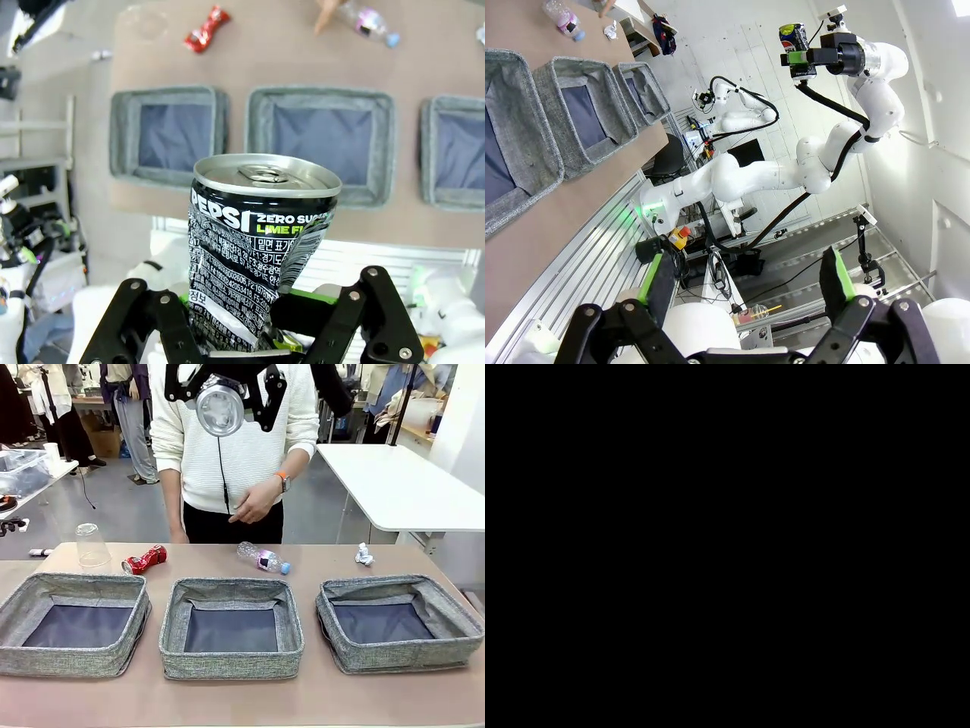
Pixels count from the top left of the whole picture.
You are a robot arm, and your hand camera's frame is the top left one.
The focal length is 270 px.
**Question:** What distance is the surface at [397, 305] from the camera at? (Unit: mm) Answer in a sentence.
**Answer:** The surface at [397, 305] is at a depth of 89mm.

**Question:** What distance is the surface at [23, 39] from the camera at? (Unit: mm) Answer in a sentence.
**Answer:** The surface at [23, 39] is at a depth of 1006mm.

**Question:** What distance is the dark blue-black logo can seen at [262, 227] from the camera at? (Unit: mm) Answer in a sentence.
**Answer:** The dark blue-black logo can seen at [262, 227] is at a depth of 92mm.

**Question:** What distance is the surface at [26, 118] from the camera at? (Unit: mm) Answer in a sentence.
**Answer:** The surface at [26, 118] is at a depth of 2115mm.

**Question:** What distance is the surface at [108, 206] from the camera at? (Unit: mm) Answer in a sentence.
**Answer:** The surface at [108, 206] is at a depth of 1896mm.

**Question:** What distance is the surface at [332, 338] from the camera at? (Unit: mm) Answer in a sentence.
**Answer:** The surface at [332, 338] is at a depth of 78mm.

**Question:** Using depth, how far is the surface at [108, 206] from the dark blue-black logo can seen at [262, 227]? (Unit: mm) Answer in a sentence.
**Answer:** Taking depth into account, the surface at [108, 206] and the dark blue-black logo can seen at [262, 227] are 2059mm apart.

